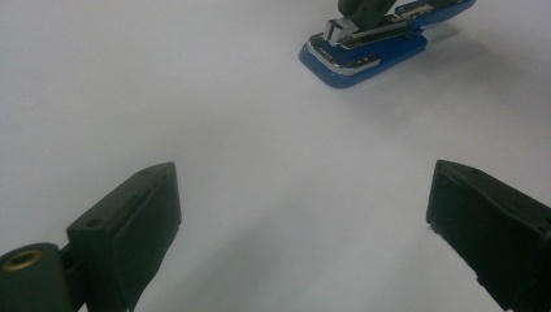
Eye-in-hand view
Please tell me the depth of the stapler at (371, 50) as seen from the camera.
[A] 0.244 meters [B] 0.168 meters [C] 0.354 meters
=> A
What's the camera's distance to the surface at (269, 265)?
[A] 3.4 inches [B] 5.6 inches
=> B
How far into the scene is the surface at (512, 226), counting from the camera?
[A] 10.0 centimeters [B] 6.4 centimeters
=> B
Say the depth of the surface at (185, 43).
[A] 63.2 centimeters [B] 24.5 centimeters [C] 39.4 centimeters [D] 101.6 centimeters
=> B
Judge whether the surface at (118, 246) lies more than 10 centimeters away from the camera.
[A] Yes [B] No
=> B
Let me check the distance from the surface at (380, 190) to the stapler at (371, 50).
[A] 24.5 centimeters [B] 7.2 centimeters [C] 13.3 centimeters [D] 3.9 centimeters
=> C
